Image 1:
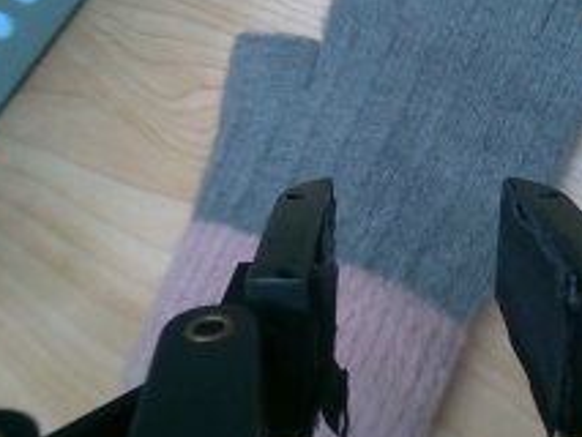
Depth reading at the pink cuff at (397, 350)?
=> 5.9 in
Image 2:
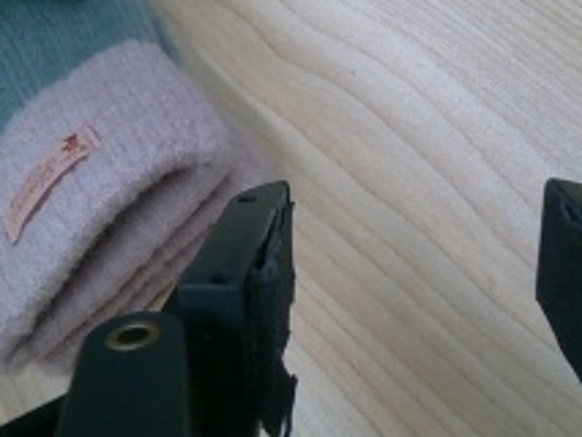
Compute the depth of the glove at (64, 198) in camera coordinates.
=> 5.6 in
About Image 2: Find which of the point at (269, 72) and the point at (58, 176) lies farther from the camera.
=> the point at (269, 72)
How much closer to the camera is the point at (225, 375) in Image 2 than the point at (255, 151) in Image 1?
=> 4.1 in
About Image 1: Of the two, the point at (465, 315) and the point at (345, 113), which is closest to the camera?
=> the point at (465, 315)
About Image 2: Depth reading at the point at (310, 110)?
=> 7.1 in
